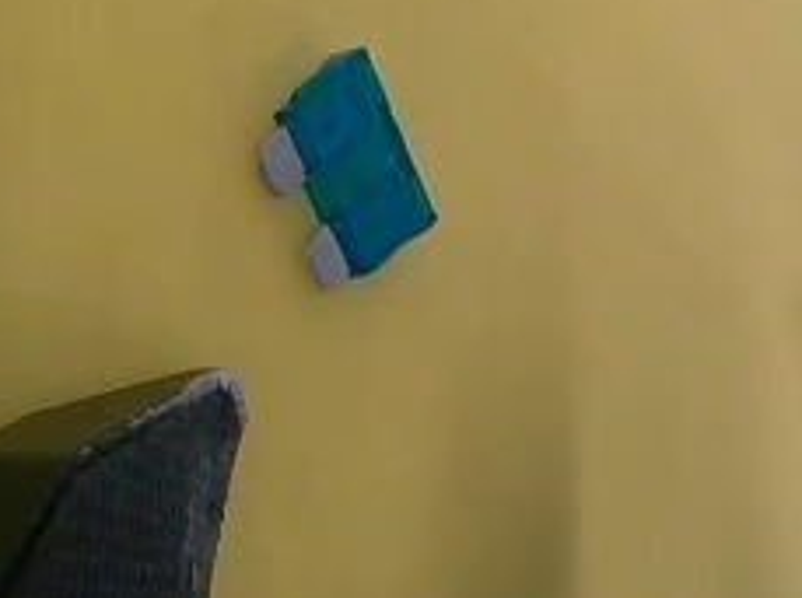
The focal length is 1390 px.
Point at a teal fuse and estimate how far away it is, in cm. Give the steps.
Pixel: (351, 166)
Opposite edges: (303, 82), (380, 266)
Apparent span = sqrt((380 - 303)^2 + (266 - 82)^2) = 199 px
Real span ≈ 1.8 cm
Depth = focal length * real span / apparent span = 1390 * 1.8 / 199 = 12.6 cm
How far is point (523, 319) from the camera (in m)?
0.16
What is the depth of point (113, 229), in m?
0.10
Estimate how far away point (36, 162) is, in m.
0.09
